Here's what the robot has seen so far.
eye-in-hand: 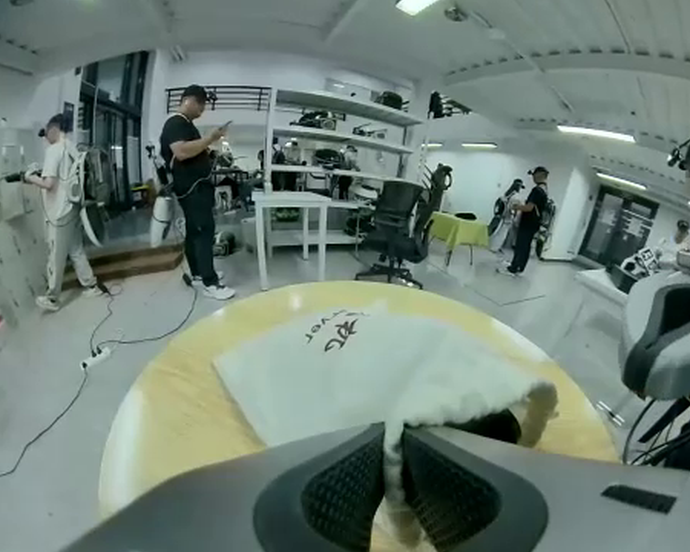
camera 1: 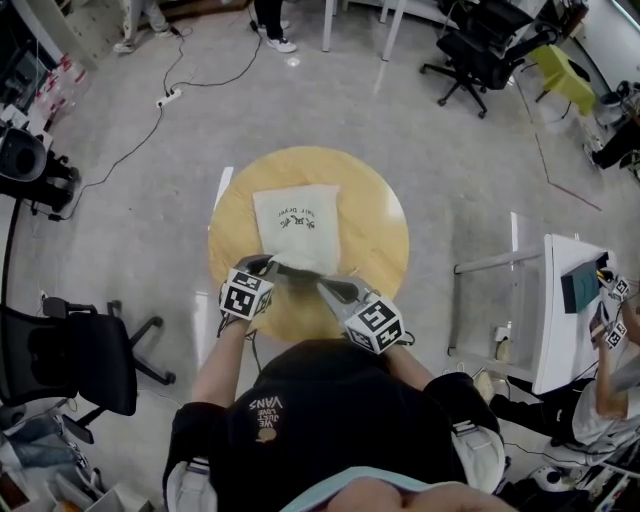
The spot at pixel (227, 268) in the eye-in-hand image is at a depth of 2.49 m.
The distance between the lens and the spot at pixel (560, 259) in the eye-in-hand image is 4.94 m.
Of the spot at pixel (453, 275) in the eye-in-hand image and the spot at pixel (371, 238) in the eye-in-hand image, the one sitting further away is the spot at pixel (453, 275) in the eye-in-hand image.
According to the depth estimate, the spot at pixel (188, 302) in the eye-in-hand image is 1.83 m from the camera.
